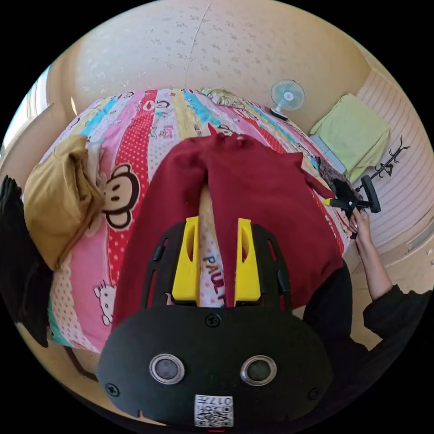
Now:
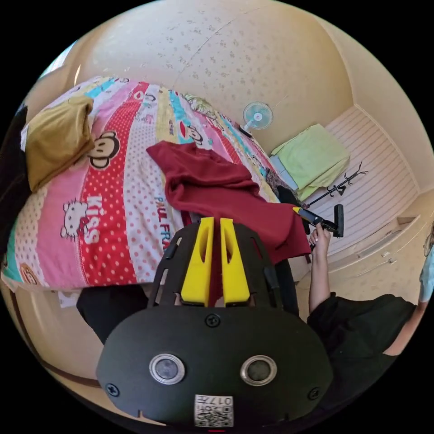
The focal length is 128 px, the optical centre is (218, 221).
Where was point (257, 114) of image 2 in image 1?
[287, 93]
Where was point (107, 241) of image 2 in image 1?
hidden
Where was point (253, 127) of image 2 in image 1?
[287, 109]
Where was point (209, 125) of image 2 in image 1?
[242, 118]
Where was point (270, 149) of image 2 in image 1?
[308, 128]
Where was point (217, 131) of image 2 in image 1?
[252, 123]
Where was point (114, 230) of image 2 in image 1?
hidden
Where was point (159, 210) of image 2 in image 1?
[215, 278]
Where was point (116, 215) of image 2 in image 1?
hidden
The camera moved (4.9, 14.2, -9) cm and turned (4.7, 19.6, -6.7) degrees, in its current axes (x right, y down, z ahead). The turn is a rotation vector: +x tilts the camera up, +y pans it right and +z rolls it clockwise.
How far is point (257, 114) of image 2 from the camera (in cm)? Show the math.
Match in image 1: (287, 93)
Lens distortion: too large to triangulate
Estimated depth: about 114.6 cm
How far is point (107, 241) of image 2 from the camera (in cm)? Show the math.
Match in image 1: hidden, so can't triangulate
Estimated depth: about 18.8 cm
